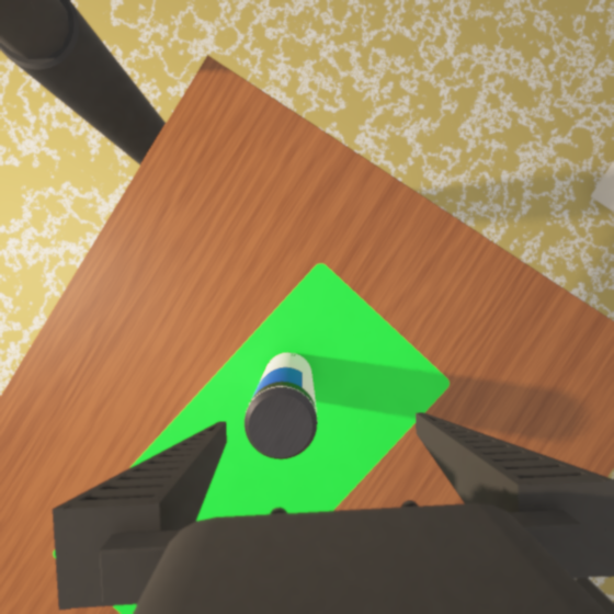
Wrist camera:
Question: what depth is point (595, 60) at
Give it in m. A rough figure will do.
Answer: 1.12

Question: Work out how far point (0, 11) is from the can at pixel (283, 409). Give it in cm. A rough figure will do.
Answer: 42

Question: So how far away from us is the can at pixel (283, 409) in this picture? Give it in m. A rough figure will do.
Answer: 0.20

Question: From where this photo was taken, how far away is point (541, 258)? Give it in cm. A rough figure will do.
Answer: 115

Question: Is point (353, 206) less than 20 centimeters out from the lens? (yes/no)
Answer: no

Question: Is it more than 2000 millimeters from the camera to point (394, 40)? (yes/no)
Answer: no

